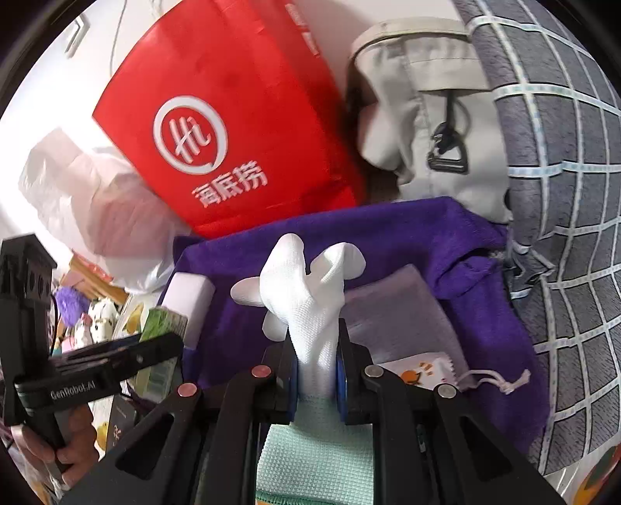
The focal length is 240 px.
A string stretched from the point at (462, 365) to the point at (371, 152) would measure 17.9 cm.
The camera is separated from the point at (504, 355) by 9.2 cm.
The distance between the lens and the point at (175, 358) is 15.2 cm.
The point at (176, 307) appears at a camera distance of 22.2 cm.
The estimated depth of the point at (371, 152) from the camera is 18.9 cm.
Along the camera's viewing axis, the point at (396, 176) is 24.5 cm out.
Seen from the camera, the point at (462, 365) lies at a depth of 10.9 cm.
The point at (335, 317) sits 10.1 cm from the camera.
